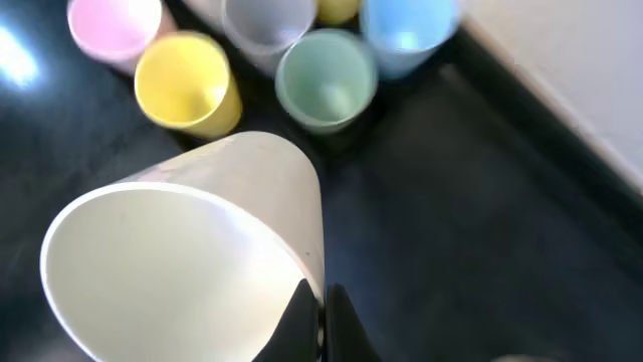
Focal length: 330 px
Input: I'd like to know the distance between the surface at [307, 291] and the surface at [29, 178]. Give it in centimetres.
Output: 42.2 cm
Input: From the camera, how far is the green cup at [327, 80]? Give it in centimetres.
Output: 32.3 cm
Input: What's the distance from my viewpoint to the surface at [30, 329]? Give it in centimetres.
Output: 33.7 cm
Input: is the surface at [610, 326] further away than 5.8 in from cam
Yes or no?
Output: yes
